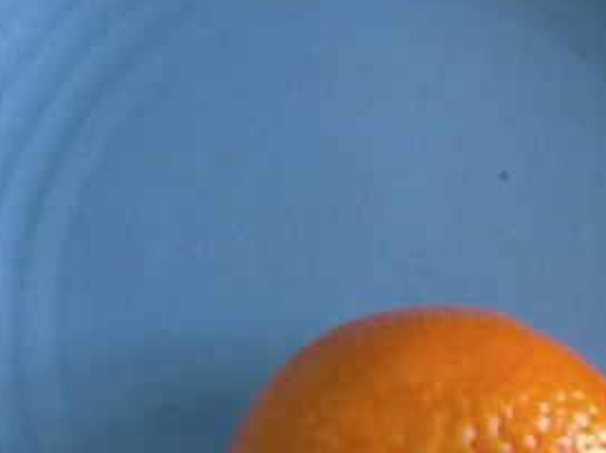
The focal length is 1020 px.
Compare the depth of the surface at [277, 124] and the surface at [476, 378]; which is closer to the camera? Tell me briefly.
It looks like the surface at [476, 378] is nearer.

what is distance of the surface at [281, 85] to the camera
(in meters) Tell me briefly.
About 0.207 metres from the camera.

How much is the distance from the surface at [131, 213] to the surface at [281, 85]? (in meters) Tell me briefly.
It's about 0.040 metres.

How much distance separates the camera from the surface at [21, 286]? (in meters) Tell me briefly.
About 0.211 metres.

